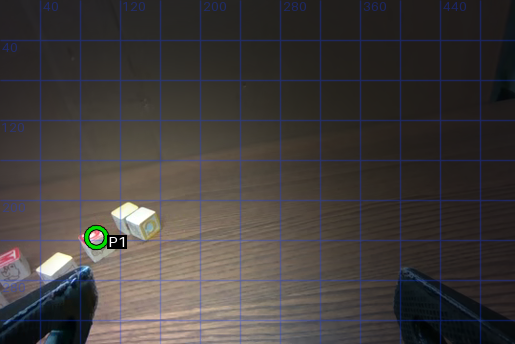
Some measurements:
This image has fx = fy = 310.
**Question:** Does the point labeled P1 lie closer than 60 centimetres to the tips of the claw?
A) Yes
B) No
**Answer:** A) Yes

